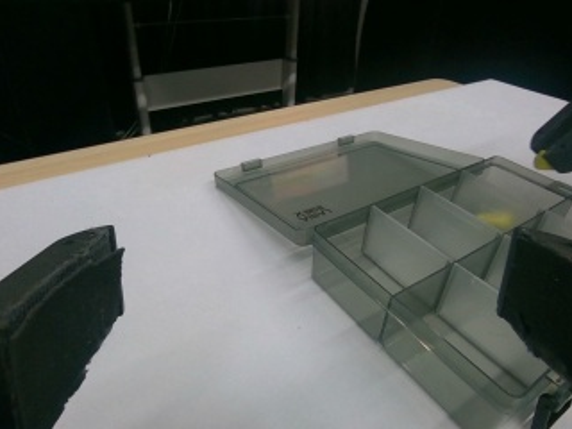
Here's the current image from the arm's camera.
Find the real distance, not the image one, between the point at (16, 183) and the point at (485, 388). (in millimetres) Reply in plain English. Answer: Straight-line distance, the point at (16, 183) to the point at (485, 388): 447 millimetres.
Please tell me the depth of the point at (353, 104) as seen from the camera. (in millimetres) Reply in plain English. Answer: Looking through the camera, the point at (353, 104) is about 586 millimetres away.
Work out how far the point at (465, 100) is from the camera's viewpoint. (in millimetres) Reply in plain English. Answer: The point at (465, 100) appears at a camera distance of 564 millimetres.
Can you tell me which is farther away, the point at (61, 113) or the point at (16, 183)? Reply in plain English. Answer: From the camera's viewpoint, the farther of the point at (61, 113) and the point at (16, 183) is the point at (61, 113).
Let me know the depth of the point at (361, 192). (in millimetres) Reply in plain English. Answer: The distance from the camera to the point at (361, 192) is 325 millimetres.
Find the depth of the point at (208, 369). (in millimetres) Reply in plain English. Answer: In camera coordinates, the point at (208, 369) has a depth of 204 millimetres.
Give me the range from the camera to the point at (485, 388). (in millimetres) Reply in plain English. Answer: The camera sees the point at (485, 388) at a depth of 161 millimetres.
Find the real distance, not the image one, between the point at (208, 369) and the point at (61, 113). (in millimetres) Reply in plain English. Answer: Straight-line distance, the point at (208, 369) to the point at (61, 113): 1254 millimetres.
